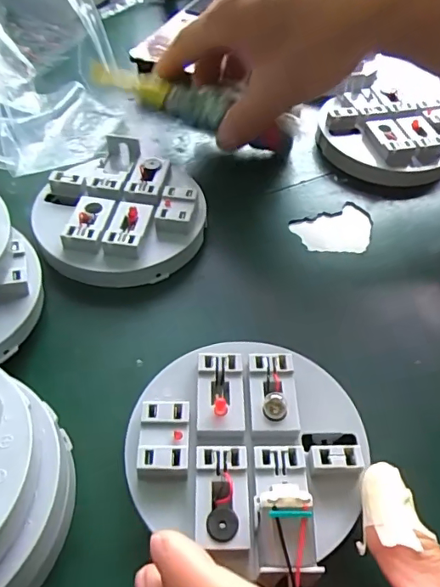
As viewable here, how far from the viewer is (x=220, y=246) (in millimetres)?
307

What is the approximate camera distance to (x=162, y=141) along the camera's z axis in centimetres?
37.2

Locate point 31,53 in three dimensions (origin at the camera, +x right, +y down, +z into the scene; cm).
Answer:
(-15.8, -20.0, 41.4)

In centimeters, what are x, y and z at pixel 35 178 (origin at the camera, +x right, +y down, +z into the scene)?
(-12.3, -7.6, 33.0)

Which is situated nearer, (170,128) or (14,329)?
(14,329)

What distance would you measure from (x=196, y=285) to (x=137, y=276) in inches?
1.42

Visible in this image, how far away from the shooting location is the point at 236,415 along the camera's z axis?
8.47 inches

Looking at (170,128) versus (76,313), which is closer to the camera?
(76,313)

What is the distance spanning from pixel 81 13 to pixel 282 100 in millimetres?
196

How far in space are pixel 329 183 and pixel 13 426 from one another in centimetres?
25.7

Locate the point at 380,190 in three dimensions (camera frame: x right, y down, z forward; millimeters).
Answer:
(112, -72, 344)

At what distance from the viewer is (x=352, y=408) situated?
227mm

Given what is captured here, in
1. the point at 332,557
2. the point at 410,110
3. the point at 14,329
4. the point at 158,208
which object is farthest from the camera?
the point at 410,110

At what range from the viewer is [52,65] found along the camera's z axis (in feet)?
1.302

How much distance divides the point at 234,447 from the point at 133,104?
0.937ft

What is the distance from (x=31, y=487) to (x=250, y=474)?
8.3 centimetres

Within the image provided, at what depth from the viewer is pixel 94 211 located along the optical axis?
0.293m

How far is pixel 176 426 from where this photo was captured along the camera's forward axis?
0.209m

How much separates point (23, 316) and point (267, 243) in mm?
152

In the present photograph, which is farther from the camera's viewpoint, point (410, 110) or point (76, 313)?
point (410, 110)

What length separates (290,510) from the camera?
177 mm

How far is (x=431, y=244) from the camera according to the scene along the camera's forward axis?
31.0cm

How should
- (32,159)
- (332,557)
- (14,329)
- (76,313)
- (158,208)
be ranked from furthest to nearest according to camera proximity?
(32,159) > (158,208) > (76,313) > (14,329) > (332,557)
